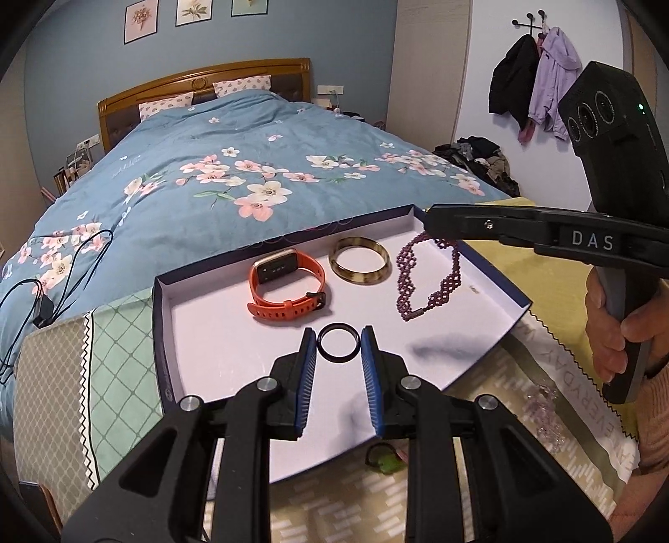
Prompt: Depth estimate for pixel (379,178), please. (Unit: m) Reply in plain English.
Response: From where the picture was taken, pixel (379,178) is about 0.651 metres away.

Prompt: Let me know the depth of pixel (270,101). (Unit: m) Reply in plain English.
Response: The camera depth at pixel (270,101) is 1.442 metres.

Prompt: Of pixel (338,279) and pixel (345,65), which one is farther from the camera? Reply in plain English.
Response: In this photo, of pixel (345,65) and pixel (338,279), the more distant one is pixel (345,65).

